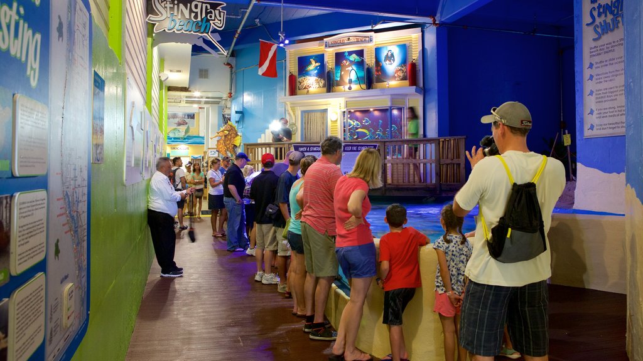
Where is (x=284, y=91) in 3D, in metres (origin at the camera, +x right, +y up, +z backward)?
(-1.68, 4.00, -21.16)

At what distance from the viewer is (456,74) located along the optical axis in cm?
1656

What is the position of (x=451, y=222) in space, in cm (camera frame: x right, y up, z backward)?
(94, -31, -338)

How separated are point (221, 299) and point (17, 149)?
4.95 meters

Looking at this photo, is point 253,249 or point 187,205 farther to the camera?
point 187,205

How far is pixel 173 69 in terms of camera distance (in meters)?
13.2

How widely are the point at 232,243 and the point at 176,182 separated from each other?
396cm

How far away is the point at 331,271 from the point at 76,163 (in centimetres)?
276

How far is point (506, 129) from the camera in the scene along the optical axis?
8.22ft

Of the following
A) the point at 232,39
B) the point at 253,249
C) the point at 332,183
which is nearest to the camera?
the point at 332,183

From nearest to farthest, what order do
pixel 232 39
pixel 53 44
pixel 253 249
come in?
pixel 53 44, pixel 253 249, pixel 232 39

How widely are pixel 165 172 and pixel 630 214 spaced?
215 inches

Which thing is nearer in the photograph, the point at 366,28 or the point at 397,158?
the point at 397,158

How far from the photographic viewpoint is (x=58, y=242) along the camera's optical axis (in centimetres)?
148

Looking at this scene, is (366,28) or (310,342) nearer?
(310,342)

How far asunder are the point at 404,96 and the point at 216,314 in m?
13.4

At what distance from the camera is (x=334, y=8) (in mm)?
12922

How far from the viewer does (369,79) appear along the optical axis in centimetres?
1772

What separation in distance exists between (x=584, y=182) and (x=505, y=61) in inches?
434

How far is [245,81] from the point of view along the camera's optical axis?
23.1 metres

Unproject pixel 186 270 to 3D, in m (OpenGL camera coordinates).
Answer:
(-2.13, -1.42, -7.40)

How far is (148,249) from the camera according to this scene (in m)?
7.39

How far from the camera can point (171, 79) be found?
47.0 ft
